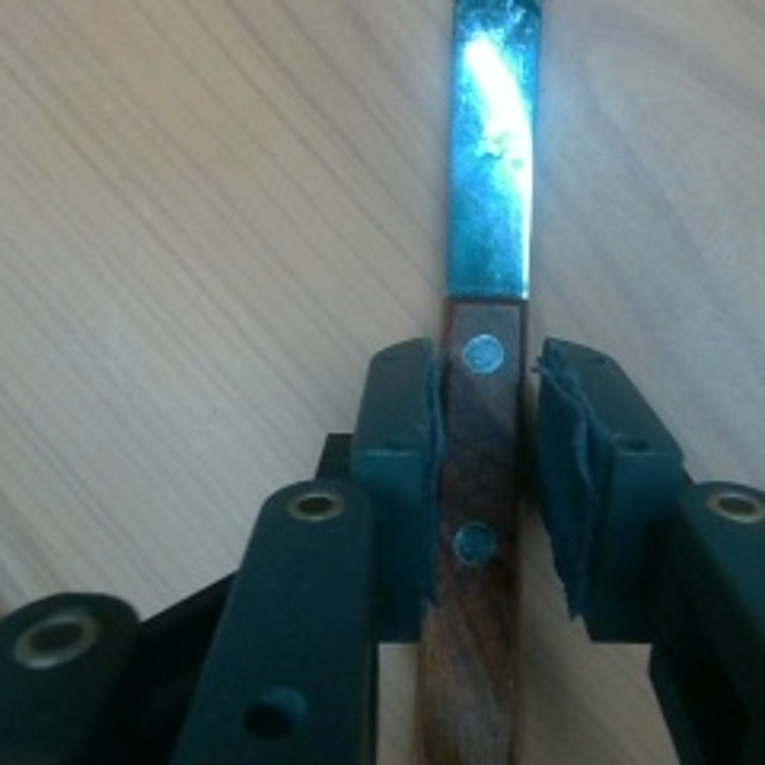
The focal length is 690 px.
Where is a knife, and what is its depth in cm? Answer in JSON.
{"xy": [486, 288], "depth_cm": 9.7}
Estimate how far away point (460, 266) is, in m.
0.100
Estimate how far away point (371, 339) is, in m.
0.114
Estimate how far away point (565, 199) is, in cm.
11.6
